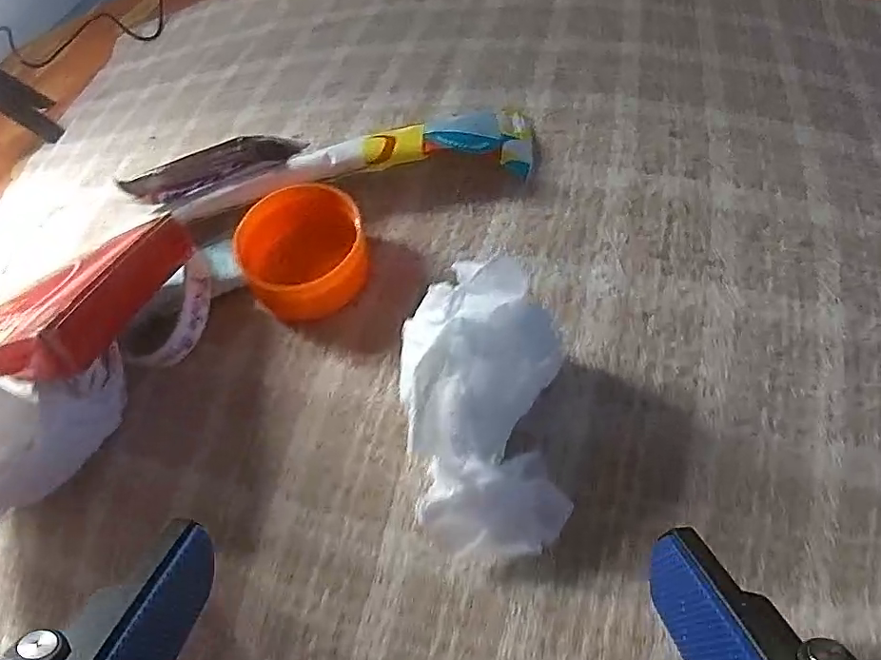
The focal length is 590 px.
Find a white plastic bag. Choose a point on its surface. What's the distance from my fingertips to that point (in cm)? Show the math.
Where the fingertips would meet: at (432, 524), depth ~ 12.9 cm
White plastic bag: at (482, 350), depth ~ 13.8 cm
Ahead = object depth - fingertip depth = 13.8 - 12.9 = 0.9 cm
Right of the fingertips ~ 1.2 cm
Down from the fingertips ~ -3.9 cm
Total distance = sqrt(ahead**2 + right**2 + down**2) = sqrt(0.9**2 + 1.2**2 + (-3.9)**2) = 4.2 cm
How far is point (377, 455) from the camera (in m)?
0.180
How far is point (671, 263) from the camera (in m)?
0.188
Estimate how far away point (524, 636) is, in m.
0.144
